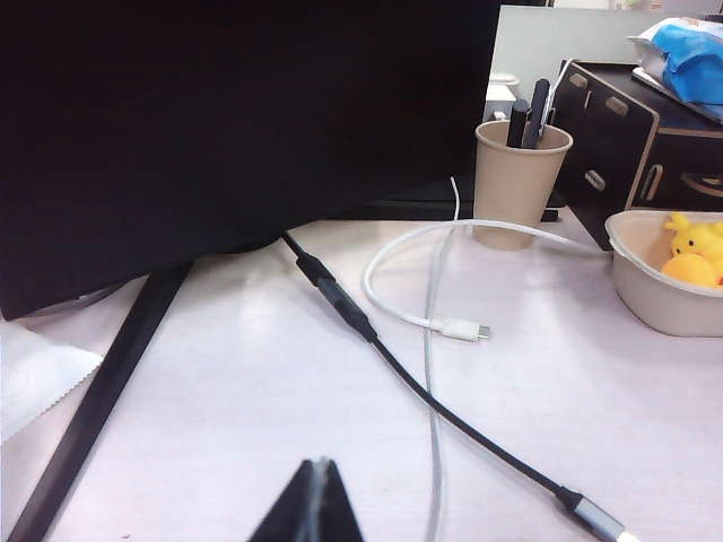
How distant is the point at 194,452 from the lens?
26.3 centimetres

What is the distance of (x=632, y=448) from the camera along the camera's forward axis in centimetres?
27.3

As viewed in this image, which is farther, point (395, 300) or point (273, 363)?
point (395, 300)

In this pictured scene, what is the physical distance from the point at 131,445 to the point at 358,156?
23.1 centimetres

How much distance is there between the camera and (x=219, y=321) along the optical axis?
13.79 inches

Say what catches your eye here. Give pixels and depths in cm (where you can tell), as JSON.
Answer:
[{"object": "black cable", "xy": [453, 417]}, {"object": "table", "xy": [227, 395], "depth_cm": 29.4}]

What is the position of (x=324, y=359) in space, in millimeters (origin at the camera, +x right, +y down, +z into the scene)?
(-29, 55, 321)

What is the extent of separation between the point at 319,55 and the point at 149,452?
0.786 feet

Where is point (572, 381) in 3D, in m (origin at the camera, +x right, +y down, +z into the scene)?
(0.122, 0.066, 0.313)

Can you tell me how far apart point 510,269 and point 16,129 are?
1.105 ft

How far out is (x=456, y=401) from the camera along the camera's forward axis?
297 millimetres

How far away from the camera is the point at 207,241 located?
32.5 centimetres

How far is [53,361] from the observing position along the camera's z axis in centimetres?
30.2

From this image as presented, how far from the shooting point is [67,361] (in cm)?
30.3

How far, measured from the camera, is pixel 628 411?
0.295 meters

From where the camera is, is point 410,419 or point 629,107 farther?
point 629,107

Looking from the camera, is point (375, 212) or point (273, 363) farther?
point (375, 212)

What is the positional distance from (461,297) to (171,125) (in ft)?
0.743
